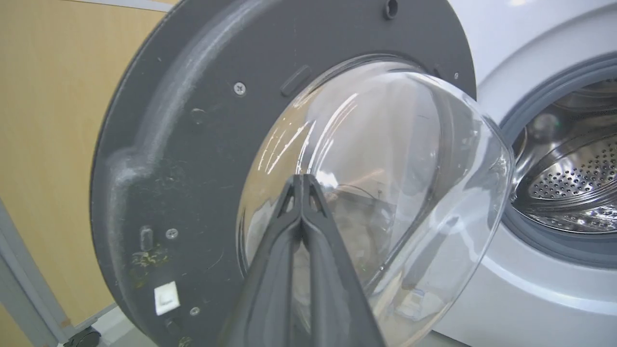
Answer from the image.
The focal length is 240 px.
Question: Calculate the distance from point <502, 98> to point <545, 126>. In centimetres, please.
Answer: Straight line: 41.9 centimetres.

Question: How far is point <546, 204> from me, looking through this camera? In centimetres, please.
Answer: Close to 61.9 centimetres.

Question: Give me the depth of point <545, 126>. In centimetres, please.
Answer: Its depth is about 59.9 centimetres.

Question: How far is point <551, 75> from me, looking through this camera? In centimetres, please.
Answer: 31.6 centimetres.

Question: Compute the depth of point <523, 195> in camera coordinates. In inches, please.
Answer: That's 26.3 inches.

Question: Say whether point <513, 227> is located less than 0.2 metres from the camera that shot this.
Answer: no

